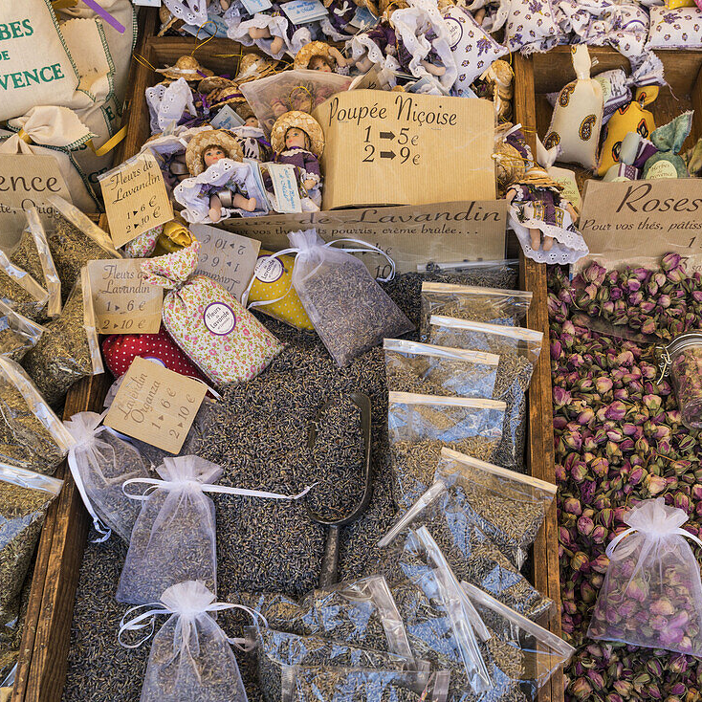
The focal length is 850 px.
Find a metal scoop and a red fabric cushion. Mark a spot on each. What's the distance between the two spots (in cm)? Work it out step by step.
Metal scoop: pixel (365, 495), depth: about 98.2 cm
Red fabric cushion: pixel (150, 350), depth: about 105.3 cm
Difference in the image plane: about 32.2 cm
Depth difference = 105.3 - 98.2 = 7.1 cm
Distance = sqrt(difference in the image plane^2 + depth difference^2) = sqrt(32.2^2 + 7.1^2) = 33.0 cm
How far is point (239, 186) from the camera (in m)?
1.113
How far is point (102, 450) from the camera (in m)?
0.976
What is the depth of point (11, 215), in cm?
110.4
